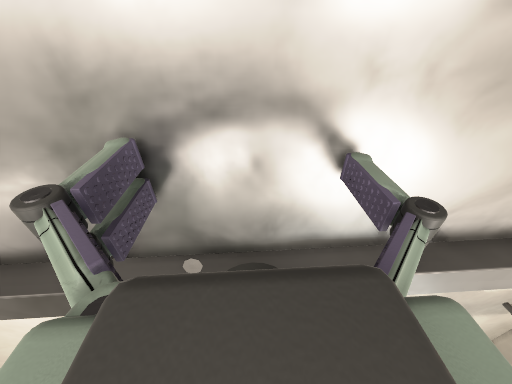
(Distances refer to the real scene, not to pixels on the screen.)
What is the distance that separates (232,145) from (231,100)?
0.082 feet

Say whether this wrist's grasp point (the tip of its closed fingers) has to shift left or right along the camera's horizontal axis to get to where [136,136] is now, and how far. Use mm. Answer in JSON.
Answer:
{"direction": "left", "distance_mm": 61}

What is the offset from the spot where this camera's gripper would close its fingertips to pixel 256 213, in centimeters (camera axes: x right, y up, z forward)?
(0.6, -3.0, 2.7)

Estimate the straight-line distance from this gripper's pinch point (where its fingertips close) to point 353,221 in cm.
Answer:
9.9

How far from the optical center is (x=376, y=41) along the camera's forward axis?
0.099m

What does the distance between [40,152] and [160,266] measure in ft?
0.353

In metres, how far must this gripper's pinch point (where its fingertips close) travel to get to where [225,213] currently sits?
0.043

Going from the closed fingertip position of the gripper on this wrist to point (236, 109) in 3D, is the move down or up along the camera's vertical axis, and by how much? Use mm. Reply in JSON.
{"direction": "up", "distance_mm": 30}

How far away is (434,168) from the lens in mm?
144

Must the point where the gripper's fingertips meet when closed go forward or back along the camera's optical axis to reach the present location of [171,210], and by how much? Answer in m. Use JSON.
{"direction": "forward", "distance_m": 0.021}

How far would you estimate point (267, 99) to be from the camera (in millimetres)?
111

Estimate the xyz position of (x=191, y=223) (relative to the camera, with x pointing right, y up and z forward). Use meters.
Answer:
(-0.049, -0.024, 0.161)

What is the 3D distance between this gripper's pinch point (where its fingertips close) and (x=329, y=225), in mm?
86

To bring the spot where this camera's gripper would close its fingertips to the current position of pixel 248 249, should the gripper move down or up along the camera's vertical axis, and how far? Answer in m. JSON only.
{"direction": "down", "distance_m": 0.064}

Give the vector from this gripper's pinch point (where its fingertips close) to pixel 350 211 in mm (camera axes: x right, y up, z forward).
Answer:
(78, -29, 31)

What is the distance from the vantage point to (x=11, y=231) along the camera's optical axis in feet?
0.512

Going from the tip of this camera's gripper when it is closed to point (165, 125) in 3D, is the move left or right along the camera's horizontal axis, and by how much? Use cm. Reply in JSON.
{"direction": "left", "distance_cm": 4.4}

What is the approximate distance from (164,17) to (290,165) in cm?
9.5

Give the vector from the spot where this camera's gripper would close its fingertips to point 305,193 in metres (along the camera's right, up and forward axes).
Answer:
(0.041, -0.015, 0.018)

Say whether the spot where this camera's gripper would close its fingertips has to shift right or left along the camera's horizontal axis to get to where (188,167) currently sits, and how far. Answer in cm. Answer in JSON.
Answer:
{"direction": "left", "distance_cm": 3.6}
